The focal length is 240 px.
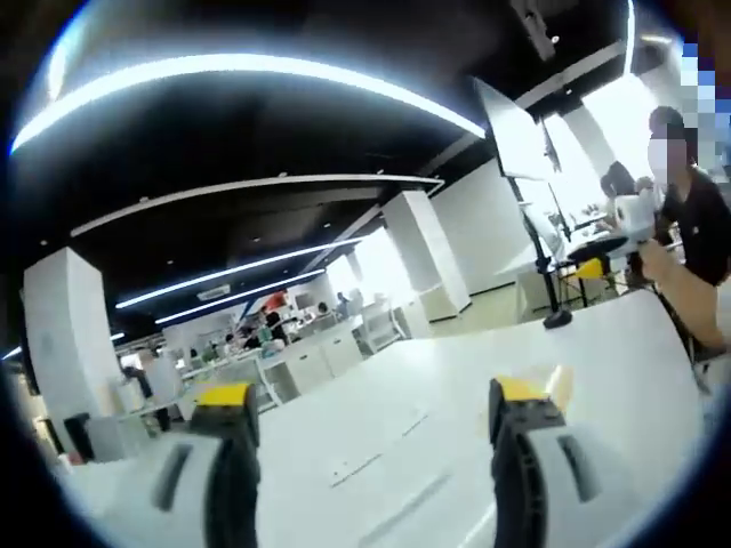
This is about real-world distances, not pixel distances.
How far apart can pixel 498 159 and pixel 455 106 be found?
2907mm

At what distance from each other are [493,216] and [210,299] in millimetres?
6884

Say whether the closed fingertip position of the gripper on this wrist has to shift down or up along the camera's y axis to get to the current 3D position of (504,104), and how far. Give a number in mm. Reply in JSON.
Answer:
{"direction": "up", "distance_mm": 725}

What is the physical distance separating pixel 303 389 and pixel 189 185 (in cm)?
252.9

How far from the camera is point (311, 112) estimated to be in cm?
206.0

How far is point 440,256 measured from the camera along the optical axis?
15.337 feet

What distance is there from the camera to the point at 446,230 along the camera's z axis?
205.70 inches

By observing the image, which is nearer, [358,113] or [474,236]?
[358,113]

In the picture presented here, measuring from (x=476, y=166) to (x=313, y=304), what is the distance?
186.01 inches

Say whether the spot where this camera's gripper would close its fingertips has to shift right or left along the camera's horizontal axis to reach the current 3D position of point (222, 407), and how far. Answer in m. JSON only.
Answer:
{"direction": "left", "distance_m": 0.056}

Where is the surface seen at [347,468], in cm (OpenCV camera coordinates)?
(-4.3, 36.9, 34.5)

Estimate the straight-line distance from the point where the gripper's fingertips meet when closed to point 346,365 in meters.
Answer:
2.46

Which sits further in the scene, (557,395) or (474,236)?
(474,236)

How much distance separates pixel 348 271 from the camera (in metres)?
6.01

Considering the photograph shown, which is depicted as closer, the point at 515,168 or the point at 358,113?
the point at 515,168

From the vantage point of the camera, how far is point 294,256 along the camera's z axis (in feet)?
17.96

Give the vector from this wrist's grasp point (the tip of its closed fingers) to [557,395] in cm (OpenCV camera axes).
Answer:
(33.4, 16.5, 16.3)

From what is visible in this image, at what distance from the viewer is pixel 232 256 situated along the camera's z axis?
4.05 metres

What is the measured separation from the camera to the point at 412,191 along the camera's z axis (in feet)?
16.15

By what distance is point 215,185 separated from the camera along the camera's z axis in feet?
7.02

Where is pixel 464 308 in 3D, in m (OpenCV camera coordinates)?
(1.870, 0.699, 4.526)

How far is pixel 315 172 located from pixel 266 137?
1.11 m

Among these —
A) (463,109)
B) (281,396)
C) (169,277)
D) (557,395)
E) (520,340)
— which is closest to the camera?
(557,395)

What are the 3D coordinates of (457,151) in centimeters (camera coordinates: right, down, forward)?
(163.7, -230.7, 391.3)

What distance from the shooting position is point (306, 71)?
4.161ft

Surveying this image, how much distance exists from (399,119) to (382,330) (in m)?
2.75

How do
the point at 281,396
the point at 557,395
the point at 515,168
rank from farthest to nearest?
the point at 281,396, the point at 515,168, the point at 557,395
